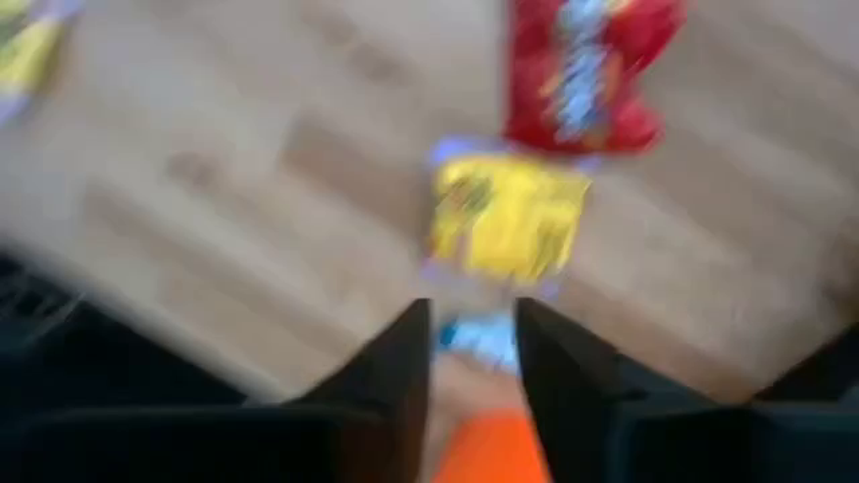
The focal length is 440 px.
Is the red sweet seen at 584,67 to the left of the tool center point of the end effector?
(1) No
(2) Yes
1
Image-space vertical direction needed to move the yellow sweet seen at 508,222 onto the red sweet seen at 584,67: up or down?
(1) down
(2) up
2
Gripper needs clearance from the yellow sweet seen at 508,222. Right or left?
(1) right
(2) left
2
